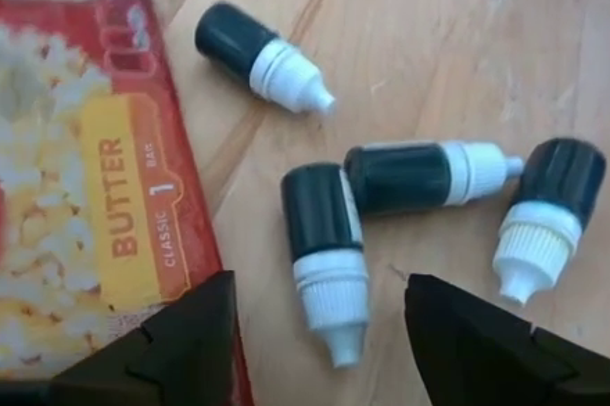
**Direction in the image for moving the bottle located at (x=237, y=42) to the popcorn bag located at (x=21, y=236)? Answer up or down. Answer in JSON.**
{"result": "down"}

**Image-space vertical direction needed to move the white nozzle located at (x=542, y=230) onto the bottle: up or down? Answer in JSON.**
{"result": "up"}

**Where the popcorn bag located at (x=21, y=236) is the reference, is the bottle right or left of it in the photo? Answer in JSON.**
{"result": "right"}

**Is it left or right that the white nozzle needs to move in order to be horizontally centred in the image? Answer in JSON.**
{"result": "left"}

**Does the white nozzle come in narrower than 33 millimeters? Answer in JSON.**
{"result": true}

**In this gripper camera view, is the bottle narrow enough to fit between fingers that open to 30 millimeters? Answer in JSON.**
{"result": true}

